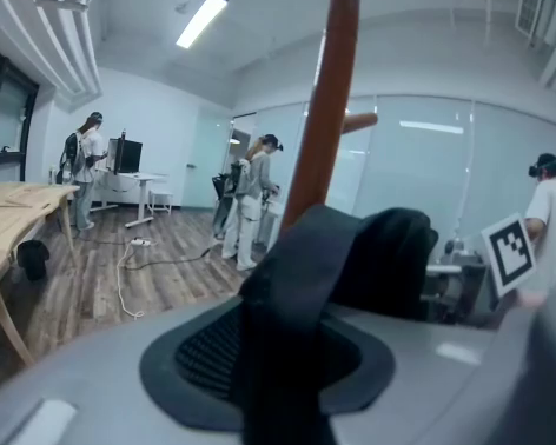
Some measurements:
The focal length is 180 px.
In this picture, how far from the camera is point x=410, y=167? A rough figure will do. Around 6 feet.
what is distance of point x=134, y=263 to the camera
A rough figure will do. Around 5 feet.
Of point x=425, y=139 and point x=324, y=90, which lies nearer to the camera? Point x=324, y=90.
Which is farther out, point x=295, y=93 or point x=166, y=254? Point x=295, y=93.
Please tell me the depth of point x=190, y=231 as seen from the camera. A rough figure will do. Around 10 feet.
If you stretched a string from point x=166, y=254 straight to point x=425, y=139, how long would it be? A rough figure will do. Around 11 feet.
